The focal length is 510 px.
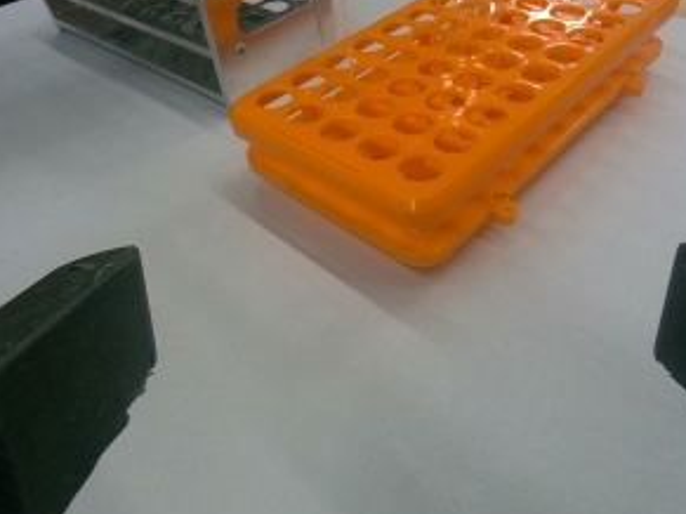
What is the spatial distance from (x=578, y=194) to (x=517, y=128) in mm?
63

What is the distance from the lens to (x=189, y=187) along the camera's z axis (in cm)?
28.8

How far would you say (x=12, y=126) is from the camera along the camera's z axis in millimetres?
354

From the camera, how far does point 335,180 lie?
210 millimetres

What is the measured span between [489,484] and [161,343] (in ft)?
0.457

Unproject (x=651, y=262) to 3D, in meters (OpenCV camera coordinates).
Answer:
(0.135, 0.003, 0.216)

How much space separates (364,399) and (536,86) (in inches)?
6.24

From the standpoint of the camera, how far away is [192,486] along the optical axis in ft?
0.568

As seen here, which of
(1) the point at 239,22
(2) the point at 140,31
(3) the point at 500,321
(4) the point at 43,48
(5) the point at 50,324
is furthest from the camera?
(4) the point at 43,48

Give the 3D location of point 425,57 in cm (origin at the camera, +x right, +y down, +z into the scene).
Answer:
(4.2, -10.1, 26.0)

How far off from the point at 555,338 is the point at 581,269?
4.0 centimetres

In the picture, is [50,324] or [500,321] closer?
[50,324]

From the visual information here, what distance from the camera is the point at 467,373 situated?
0.190 metres

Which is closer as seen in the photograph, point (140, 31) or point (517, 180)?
point (517, 180)

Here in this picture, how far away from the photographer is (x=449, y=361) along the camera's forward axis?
195 mm

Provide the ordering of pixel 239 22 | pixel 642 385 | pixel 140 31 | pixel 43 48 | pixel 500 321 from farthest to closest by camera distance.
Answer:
pixel 43 48, pixel 140 31, pixel 239 22, pixel 500 321, pixel 642 385

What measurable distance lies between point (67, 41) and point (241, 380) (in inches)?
15.19

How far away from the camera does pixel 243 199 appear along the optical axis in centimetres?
27.7

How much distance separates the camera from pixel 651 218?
0.770ft

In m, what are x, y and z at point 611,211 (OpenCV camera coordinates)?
(0.130, -0.022, 0.241)

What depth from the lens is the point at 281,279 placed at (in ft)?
0.767

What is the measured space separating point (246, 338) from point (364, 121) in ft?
0.347
